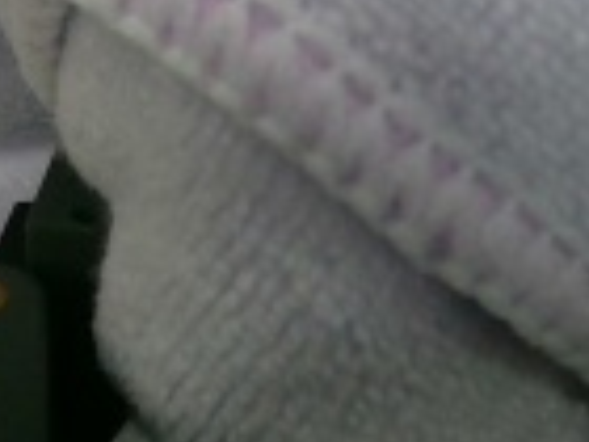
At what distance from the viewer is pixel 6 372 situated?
0.217ft

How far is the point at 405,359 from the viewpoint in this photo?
69 mm

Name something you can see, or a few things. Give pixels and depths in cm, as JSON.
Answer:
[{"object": "towel", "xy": [347, 56], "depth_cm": 6.0}]

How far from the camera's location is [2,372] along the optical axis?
0.217 ft

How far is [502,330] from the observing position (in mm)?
70

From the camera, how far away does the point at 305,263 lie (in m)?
0.066

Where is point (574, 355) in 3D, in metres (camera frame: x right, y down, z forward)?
(0.021, 0.010, 0.072)

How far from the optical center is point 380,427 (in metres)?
0.072

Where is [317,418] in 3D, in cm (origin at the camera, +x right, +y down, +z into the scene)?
(0.2, 1.5, 7.1)

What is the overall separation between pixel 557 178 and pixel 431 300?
0.041 ft

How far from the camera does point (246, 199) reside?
65 mm

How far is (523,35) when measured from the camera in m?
0.062

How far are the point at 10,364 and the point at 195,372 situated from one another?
0.014 meters
